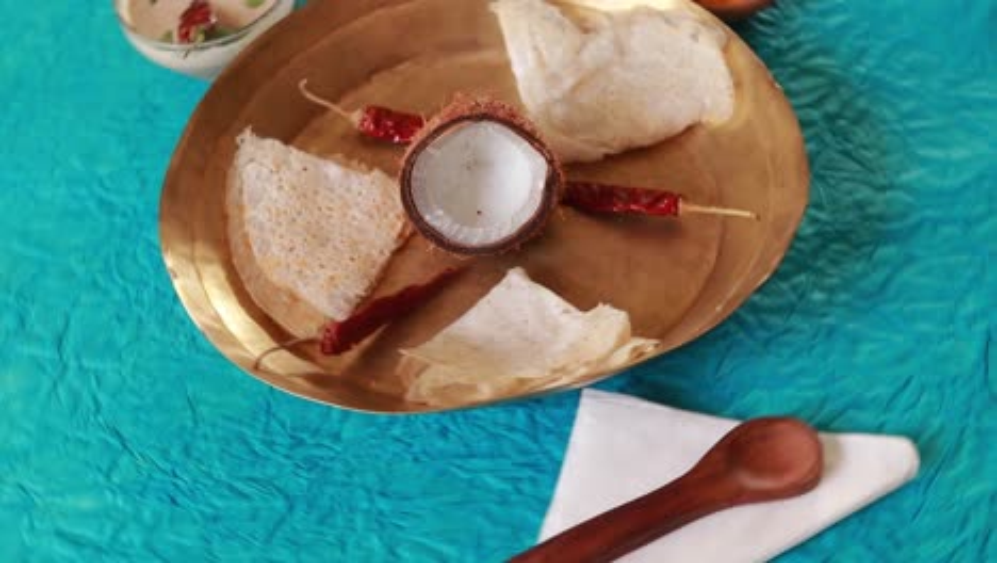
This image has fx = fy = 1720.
Depth to the folded white crepe at pixel (520, 344), please.
(A) 1429 millimeters (B) 911 millimeters
B
Find the real distance, not the image one, between the coconut shell at pixel (505, 120) and the folded white crepe at pixel (520, 344).
(A) 128 millimeters (B) 75 millimeters
A
What is the distance between the camera and the coconut half?
(A) 964 millimeters (B) 604 millimeters
A
Taking depth into account, what's the distance between the surface at (335, 28) and the coconut half at pixel (480, 180)?
(A) 145 millimeters (B) 91 millimeters (C) 57 millimeters
A
Less than 2000 millimeters from the camera: is that where the coconut shell is?
(A) No (B) Yes
B
Quick sanity check: the dried red chili at pixel (638, 201) more than 2000 millimeters out from the camera?
(A) No (B) Yes
A
Range to the surface at (335, 28)?
(A) 4069 millimeters (B) 2575 millimeters (C) 1629 millimeters (D) 1031 millimeters
D
Determine whether the surface at (978, 331) is positioned at a distance of less than 700 millimeters from the camera.
(A) Yes (B) No
B
